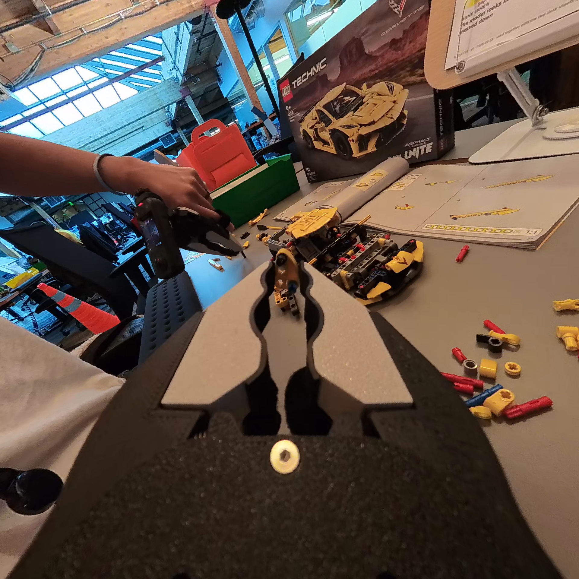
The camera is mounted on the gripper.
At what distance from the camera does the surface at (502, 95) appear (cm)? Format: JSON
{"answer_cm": 162.4}
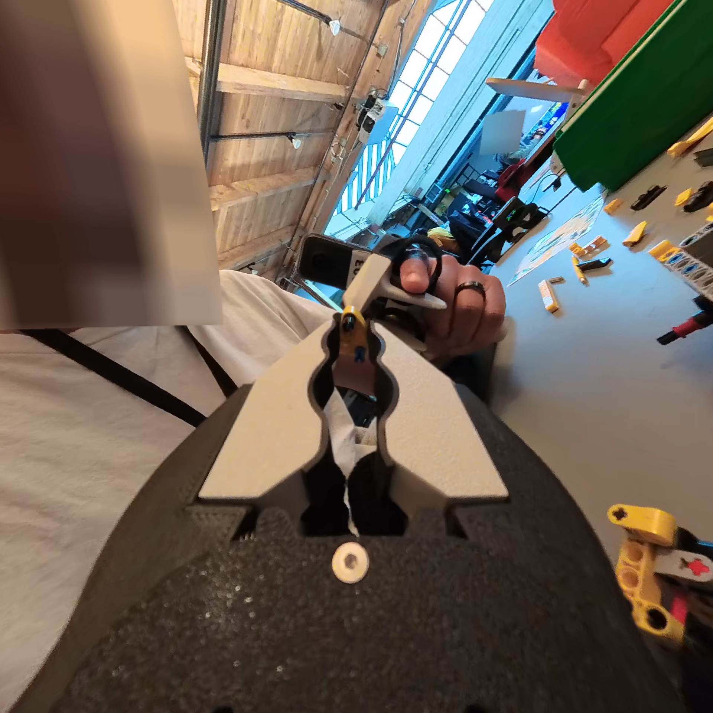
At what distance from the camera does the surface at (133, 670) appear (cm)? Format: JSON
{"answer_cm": 3.9}
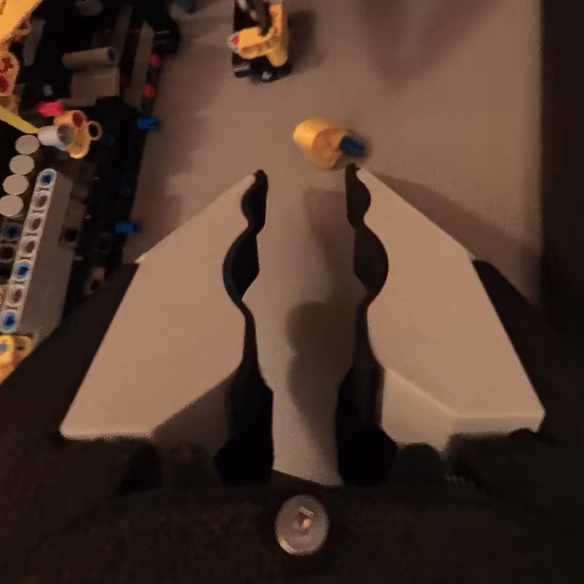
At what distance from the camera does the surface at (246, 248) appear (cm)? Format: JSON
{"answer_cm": 10.2}
